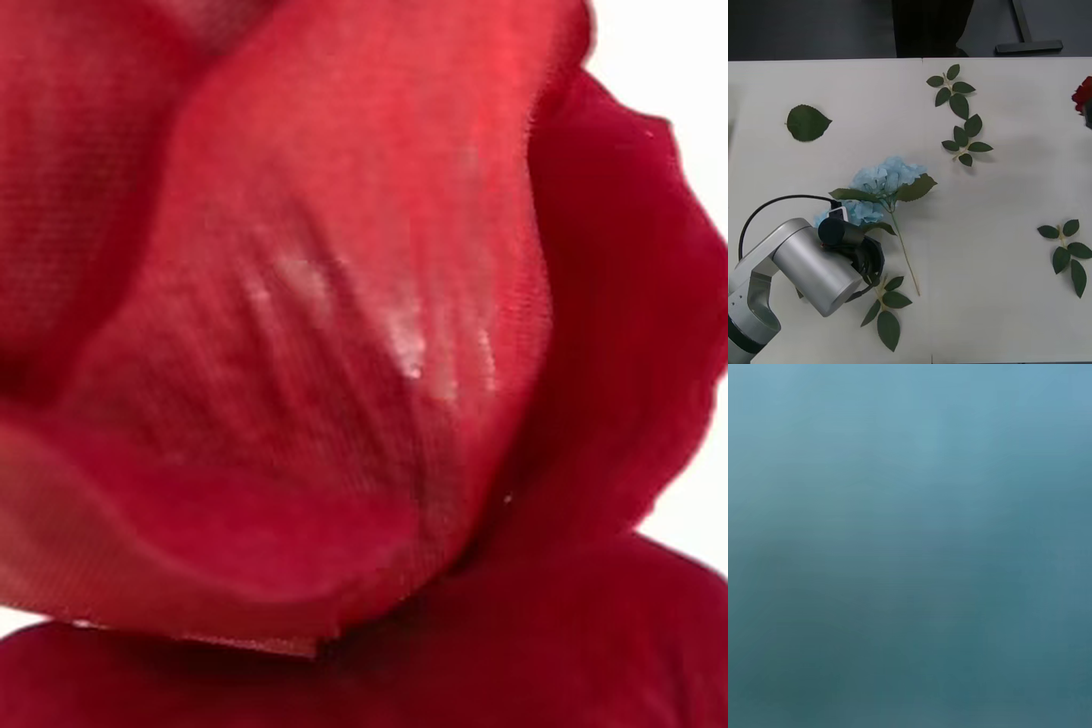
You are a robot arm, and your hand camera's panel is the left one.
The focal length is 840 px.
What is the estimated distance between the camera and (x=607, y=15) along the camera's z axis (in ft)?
0.738

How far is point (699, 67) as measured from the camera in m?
0.240

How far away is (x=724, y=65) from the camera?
24.1 cm

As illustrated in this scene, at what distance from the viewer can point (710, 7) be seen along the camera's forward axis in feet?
0.775

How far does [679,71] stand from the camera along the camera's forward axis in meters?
0.239

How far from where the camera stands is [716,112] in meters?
0.246
